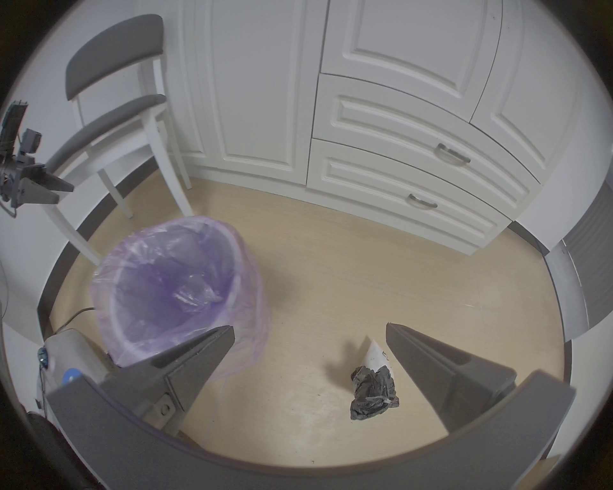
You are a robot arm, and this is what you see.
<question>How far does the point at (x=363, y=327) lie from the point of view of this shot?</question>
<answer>15.6 inches</answer>
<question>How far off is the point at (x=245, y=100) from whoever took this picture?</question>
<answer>15.0 inches</answer>
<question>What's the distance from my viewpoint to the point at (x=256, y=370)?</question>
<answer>12.5 inches</answer>
